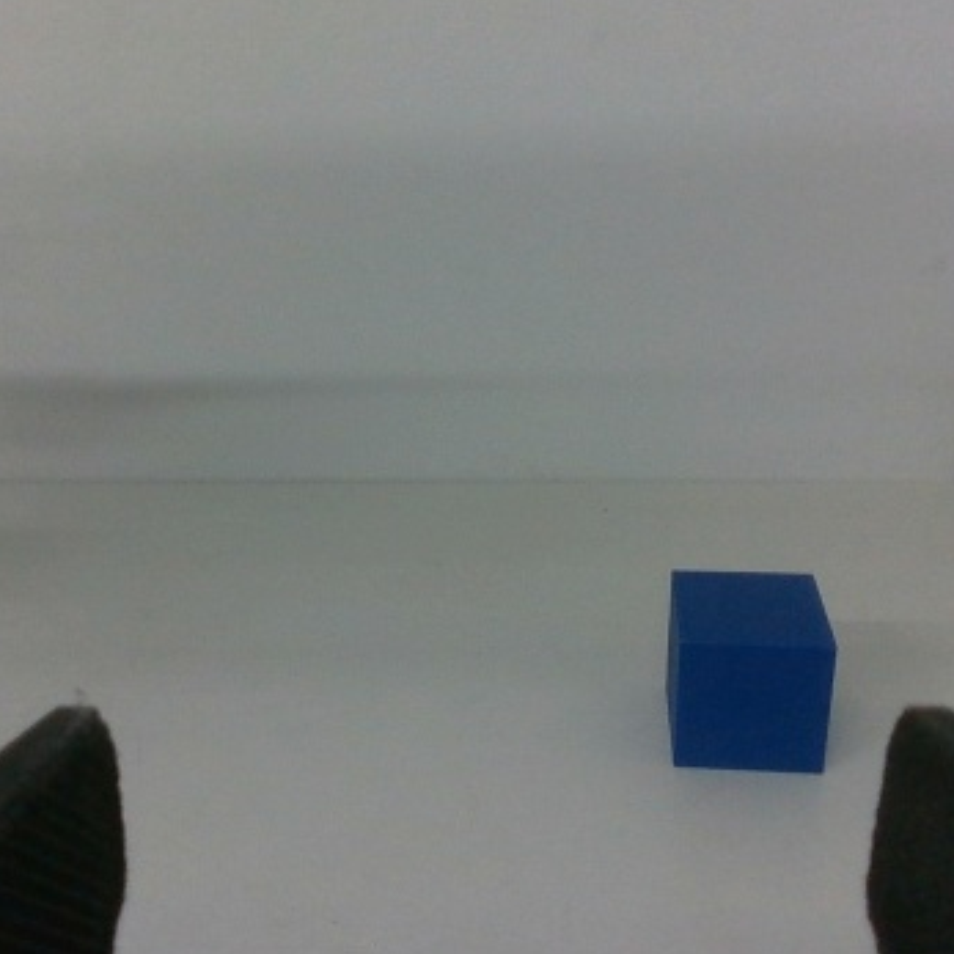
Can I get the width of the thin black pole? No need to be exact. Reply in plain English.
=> I don't see a thin black pole.
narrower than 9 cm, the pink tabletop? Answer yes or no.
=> The camera can't see the pink tabletop from here.
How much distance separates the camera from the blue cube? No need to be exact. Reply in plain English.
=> The blue cube is at a depth of 41 cm.
